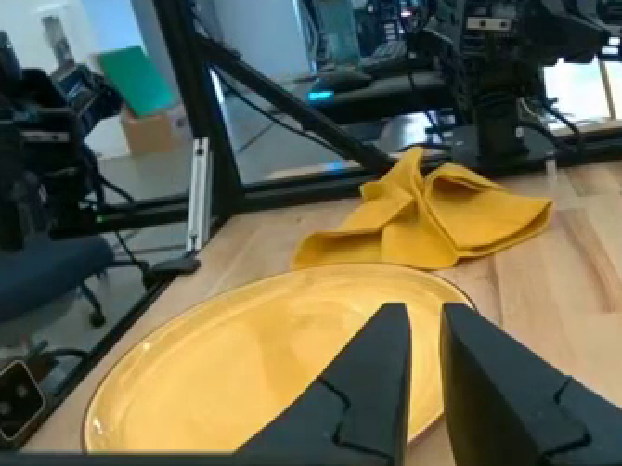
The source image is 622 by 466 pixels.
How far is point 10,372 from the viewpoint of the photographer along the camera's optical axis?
44.0cm

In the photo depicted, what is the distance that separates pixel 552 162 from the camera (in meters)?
0.673

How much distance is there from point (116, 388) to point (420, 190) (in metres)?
0.319

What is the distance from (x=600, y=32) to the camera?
1.537 ft

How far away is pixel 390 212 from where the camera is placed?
1.911ft

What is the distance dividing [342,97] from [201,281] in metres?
0.322

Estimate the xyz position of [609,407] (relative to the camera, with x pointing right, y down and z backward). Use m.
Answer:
(0.034, 0.020, -0.065)

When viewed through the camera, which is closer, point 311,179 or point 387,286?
point 387,286

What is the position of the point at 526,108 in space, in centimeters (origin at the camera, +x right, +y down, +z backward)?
(26.9, -15.5, -72.0)

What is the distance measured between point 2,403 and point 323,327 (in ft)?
0.736

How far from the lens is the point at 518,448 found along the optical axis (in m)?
0.066

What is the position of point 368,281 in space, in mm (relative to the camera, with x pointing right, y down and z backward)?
(50, 41, -507)

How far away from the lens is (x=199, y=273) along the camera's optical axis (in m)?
0.640

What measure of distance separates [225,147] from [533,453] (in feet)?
2.403

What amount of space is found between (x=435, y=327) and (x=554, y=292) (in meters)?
0.096

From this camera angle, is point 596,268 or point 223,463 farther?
point 596,268

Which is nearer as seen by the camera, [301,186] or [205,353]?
[205,353]

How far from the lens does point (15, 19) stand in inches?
142.14

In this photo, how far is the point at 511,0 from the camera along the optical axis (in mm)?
546

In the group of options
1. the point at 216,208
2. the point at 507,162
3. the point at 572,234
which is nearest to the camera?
the point at 572,234

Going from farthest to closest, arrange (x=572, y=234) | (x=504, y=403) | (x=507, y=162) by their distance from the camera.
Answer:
1. (x=507, y=162)
2. (x=572, y=234)
3. (x=504, y=403)

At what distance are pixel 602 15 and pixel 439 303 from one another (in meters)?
0.336

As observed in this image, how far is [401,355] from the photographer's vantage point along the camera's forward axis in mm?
83
